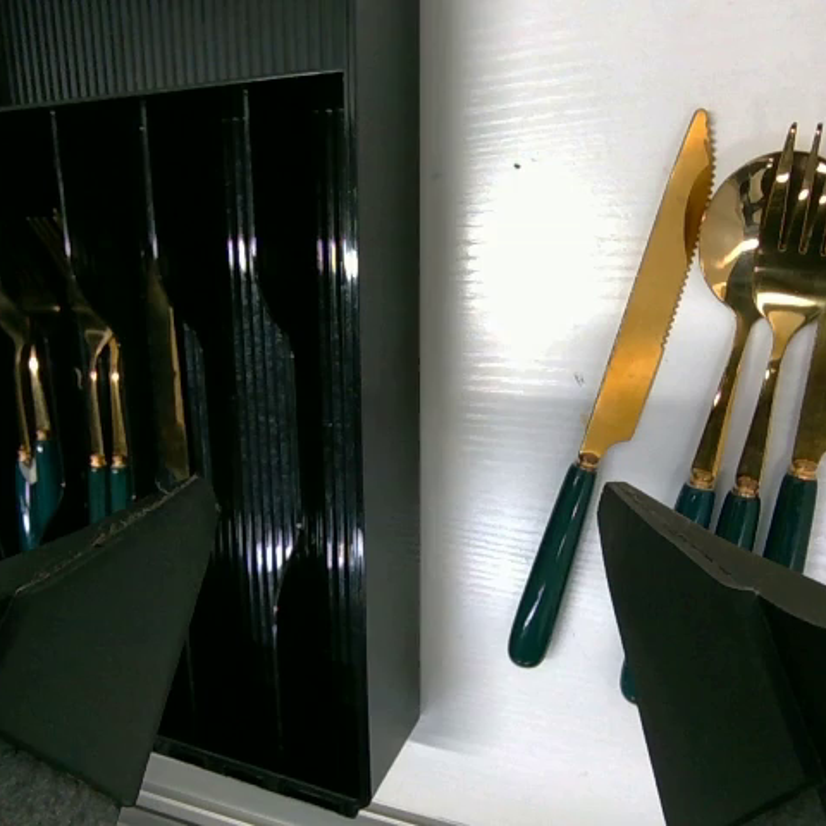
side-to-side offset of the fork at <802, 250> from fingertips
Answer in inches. Just about 4.4 in right.
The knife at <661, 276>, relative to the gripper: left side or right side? The knife at <661, 276>? right.
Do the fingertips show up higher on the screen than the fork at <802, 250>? No.
